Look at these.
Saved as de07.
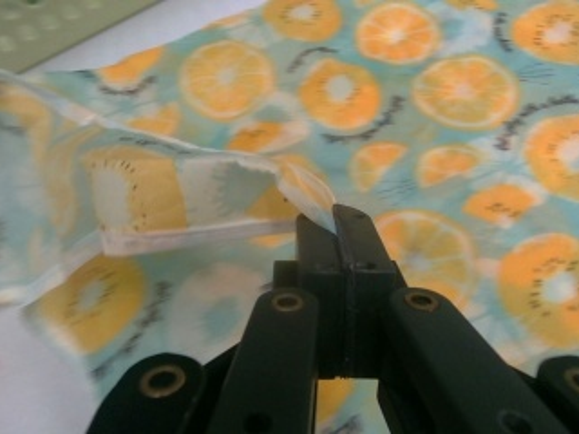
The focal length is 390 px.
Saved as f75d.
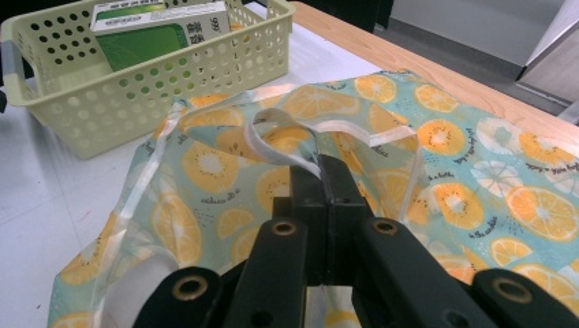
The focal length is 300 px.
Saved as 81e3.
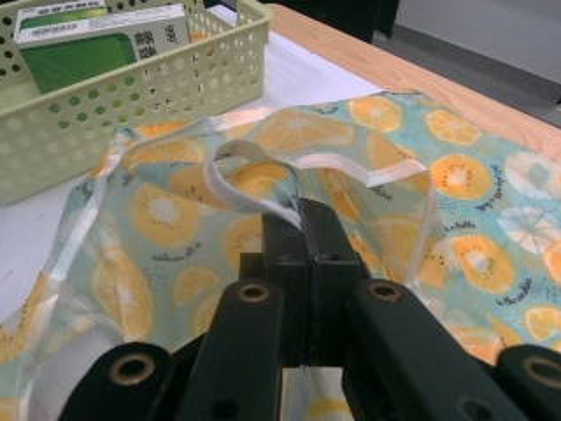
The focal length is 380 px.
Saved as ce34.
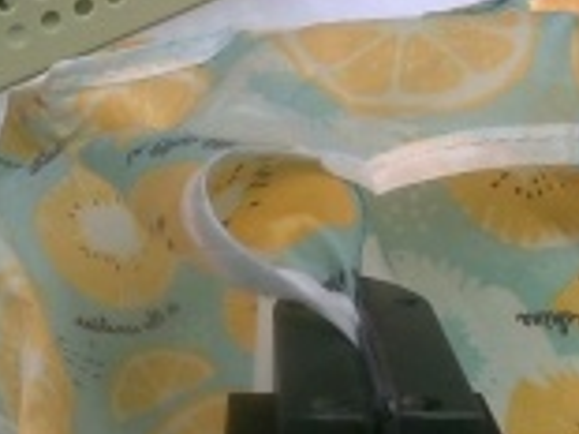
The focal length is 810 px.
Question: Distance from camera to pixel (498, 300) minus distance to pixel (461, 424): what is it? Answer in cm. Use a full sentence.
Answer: The difference in camera distance, pixel (498, 300) minus pixel (461, 424), is 10.5cm.

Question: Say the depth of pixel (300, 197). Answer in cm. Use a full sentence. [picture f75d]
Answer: The estimated depth of pixel (300, 197) from the camera is 8.7cm.

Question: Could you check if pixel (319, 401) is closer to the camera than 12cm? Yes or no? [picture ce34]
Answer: yes

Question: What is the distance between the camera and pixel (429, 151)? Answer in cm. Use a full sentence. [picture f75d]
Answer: The estimated depth of pixel (429, 151) from the camera is 29.7cm.

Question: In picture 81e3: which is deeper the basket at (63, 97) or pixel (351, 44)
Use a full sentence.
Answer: Between pixel (351, 44) and the basket at (63, 97), the one that lies farther from the camera is pixel (351, 44).

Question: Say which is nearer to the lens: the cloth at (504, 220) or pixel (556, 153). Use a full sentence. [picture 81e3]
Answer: The nearer to the camera, of the cloth at (504, 220) and pixel (556, 153), is the cloth at (504, 220).

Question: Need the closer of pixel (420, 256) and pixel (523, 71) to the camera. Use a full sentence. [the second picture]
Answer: Of the two, pixel (420, 256) and pixel (523, 71), the one nearest the camera is pixel (420, 256).

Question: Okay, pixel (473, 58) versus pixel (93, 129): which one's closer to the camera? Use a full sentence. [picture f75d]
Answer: In the comparison between pixel (473, 58) and pixel (93, 129), the closer to the camera is pixel (93, 129).

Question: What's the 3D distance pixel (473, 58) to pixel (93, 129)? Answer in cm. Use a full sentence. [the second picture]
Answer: Between pixel (473, 58) and pixel (93, 129), the distance is 172.6cm.

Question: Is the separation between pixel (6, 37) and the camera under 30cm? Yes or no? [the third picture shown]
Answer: no

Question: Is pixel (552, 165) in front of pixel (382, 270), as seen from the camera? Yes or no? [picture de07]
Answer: no

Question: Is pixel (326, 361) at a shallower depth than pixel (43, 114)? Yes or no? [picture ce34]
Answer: yes

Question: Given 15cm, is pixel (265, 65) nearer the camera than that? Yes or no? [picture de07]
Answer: no

